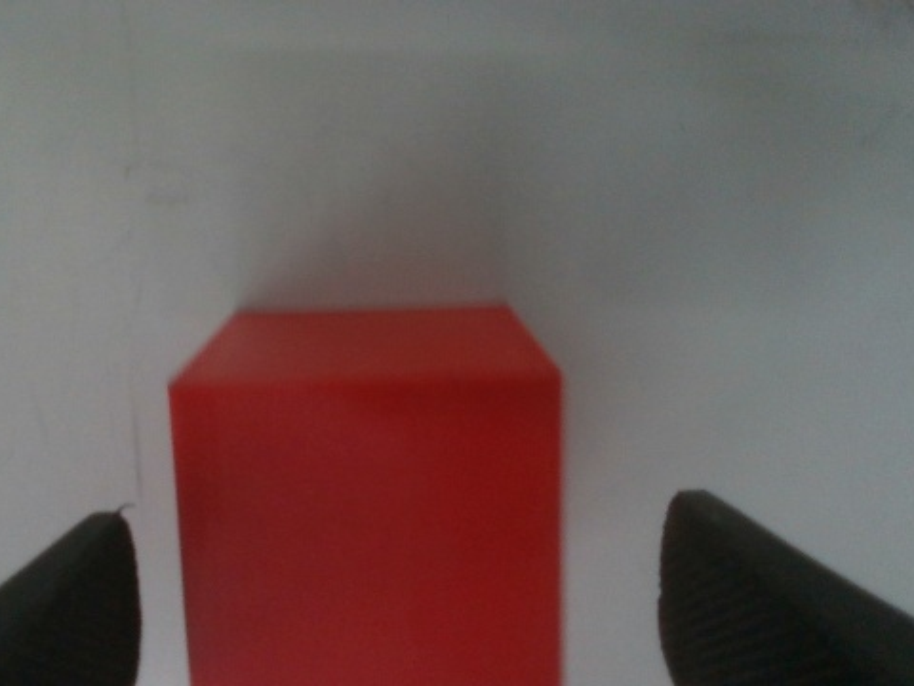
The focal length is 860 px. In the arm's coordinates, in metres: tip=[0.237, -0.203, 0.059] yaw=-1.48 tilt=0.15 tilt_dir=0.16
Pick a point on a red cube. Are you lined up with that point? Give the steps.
Red cube: pixel (364, 498)
Where the gripper would land: (409, 554)
Gap right in the image ≈ -0.006 m
Gap up in the image ≈ 0.010 m
Image right, in the arm's axes = (cos(yaw), sin(yaw)) = (cos(-1.48), sin(-1.48)) = (0.091, -0.996)
Image up, in the arm's axes = (-sin(yaw), cos(yaw)) = (0.996, 0.091)
Move = gap right × image right + gap up × image up = -0.006 × (0.091, -0.996) + 0.010 × (0.996, 0.091) = (0.009, 0.007) m
Goal = tip + move = (0.237, -0.203) + (0.009, 0.007) = (0.246, -0.196) m
Length of the move = √(0.009² + 0.007²) = 0.011 m
Lined up (within 0.02 m)? 0.011 < 0.02, so yes
